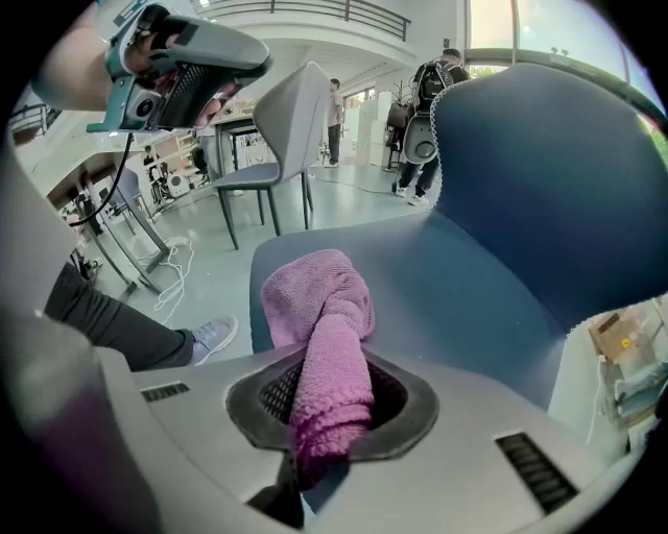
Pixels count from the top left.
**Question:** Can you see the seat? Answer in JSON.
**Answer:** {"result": true}

